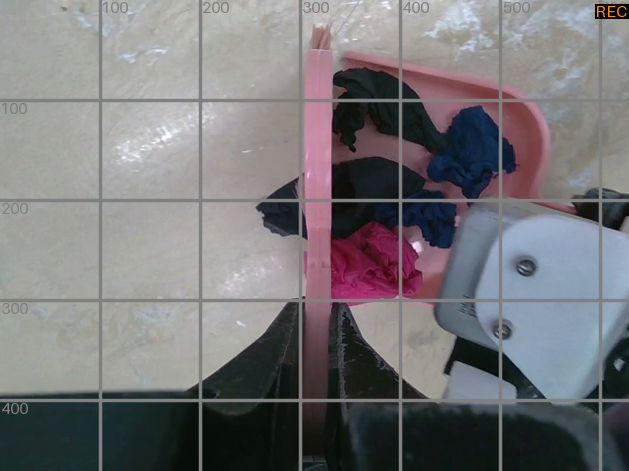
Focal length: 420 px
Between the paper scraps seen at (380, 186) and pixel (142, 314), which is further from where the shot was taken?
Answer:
pixel (142, 314)
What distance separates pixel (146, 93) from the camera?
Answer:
approx. 25.7 centimetres
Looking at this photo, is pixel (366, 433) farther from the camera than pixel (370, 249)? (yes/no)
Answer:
no
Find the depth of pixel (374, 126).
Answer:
approx. 25.8 centimetres
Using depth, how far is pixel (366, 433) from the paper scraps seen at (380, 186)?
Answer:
approx. 22.7 centimetres
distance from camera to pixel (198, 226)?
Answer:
approx. 28.5 centimetres
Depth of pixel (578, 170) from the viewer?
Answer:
approx. 27.8 centimetres
